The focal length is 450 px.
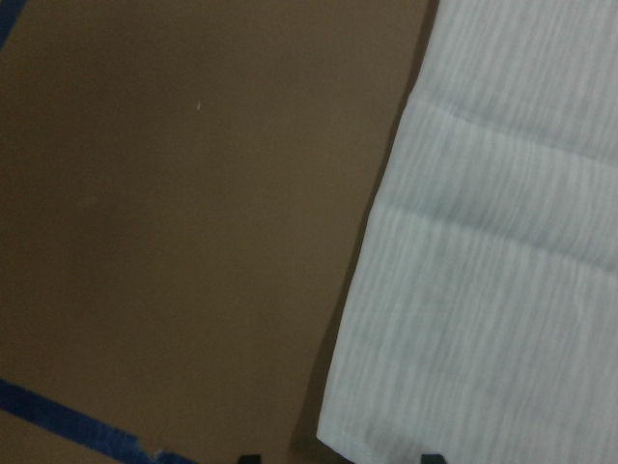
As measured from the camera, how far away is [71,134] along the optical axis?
0.18m

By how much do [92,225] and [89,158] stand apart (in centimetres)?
2.7

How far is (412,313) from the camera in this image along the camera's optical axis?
0.547ft

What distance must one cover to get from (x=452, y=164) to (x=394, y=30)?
6.1 centimetres

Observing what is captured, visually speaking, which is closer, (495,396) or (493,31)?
(495,396)

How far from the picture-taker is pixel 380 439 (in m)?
0.16

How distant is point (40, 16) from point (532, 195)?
0.21 meters

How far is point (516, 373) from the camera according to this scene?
0.16 metres

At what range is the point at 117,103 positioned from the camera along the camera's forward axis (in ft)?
0.59

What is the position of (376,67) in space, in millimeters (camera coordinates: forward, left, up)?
(183, -27, 68)

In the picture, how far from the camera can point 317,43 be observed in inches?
7.24

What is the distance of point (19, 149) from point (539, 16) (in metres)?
0.22

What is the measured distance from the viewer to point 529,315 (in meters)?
0.17

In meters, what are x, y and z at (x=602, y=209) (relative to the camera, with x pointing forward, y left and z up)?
(0.170, -0.111, 0.010)

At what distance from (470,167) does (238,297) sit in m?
0.10

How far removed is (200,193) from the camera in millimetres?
176

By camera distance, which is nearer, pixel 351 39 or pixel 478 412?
pixel 478 412

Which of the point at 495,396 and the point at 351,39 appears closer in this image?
the point at 495,396

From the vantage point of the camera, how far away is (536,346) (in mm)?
164

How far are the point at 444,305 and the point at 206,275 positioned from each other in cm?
9.0

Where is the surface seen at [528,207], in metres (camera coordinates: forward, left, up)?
(0.171, -0.083, 0.010)
